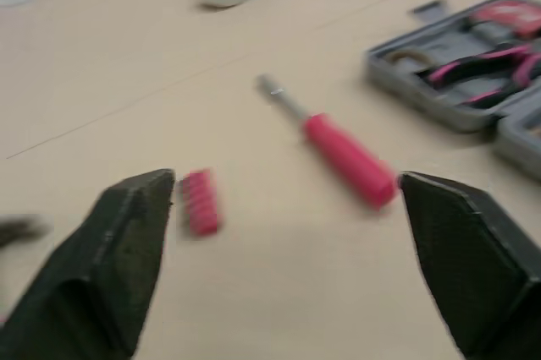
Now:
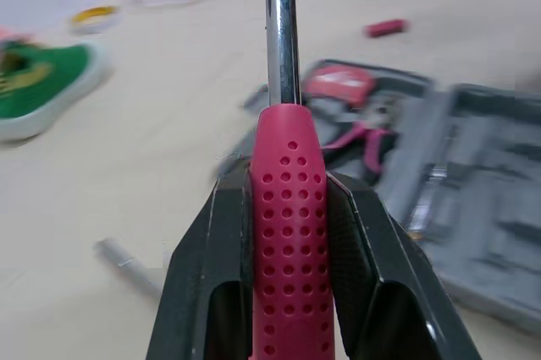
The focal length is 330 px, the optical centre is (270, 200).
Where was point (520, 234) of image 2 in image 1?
out of view
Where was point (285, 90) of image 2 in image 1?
moved
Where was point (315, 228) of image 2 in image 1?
moved
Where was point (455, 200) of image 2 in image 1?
out of view
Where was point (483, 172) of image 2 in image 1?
out of view
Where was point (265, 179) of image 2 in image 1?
moved
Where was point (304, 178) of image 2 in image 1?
moved
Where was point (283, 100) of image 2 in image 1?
moved
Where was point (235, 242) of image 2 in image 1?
on the gripper
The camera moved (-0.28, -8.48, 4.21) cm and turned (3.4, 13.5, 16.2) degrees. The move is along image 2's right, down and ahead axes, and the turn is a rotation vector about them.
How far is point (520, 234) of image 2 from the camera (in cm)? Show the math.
In image 1: out of view, so can't triangulate
Estimated depth: about 21.9 cm
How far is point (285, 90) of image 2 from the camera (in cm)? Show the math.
In image 1: it moved, so can't triangulate
Estimated depth: about 9.6 cm
